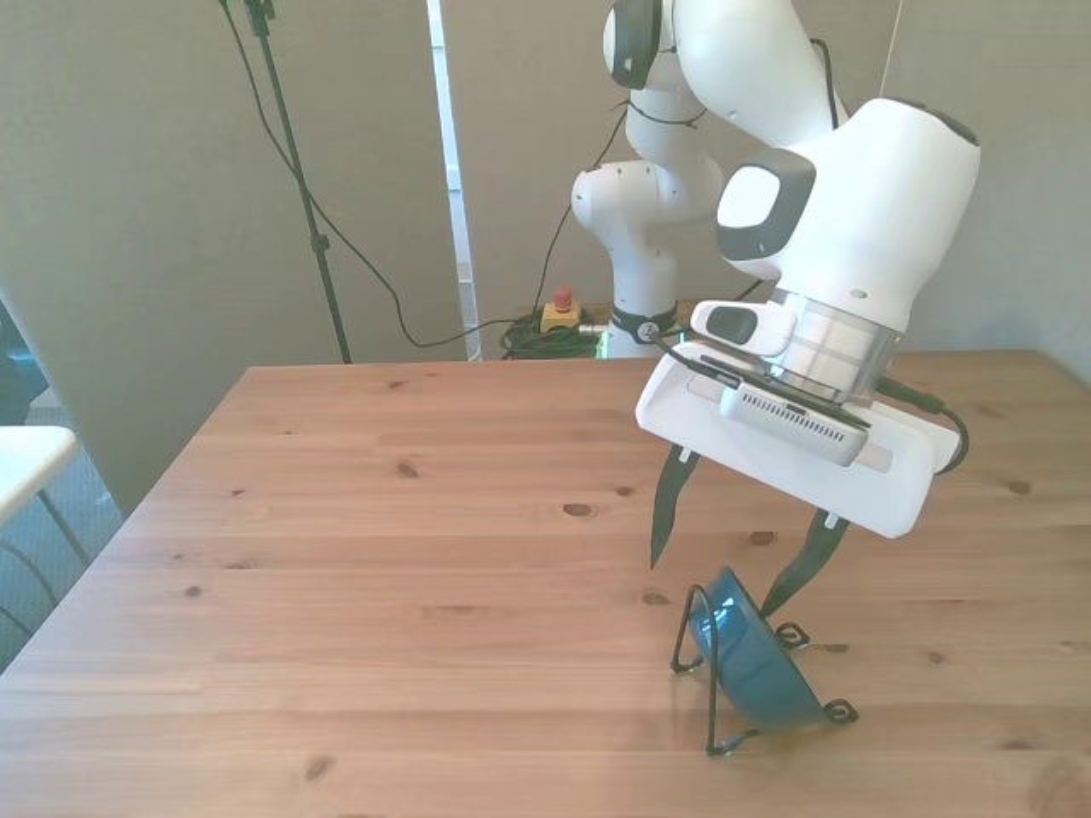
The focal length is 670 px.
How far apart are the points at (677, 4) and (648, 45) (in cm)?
8.2
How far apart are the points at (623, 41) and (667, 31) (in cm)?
5.0
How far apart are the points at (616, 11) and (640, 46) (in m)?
0.051
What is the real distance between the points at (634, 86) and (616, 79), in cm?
2.3
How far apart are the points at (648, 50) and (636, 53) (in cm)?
1.7
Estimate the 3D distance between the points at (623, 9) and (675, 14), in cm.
11.3
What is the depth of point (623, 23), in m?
0.728
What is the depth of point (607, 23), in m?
0.752
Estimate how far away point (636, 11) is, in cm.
71.8
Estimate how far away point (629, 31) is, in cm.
72.5
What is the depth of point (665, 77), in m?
0.764
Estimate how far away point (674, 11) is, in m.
0.646
